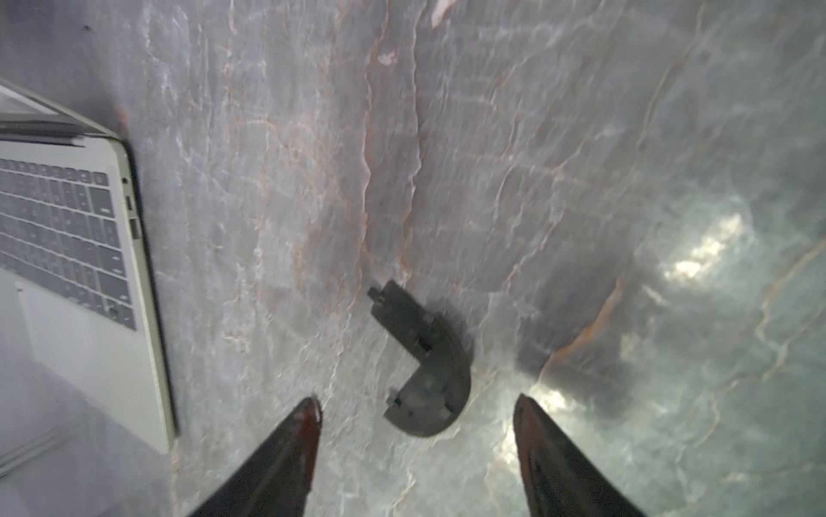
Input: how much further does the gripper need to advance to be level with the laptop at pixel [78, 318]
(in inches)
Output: Estimated 5.0 in.
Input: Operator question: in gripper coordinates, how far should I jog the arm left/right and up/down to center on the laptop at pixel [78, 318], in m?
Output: The gripper should go 0.280 m to the left and 0.065 m down.
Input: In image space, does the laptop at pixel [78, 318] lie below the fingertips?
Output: No.
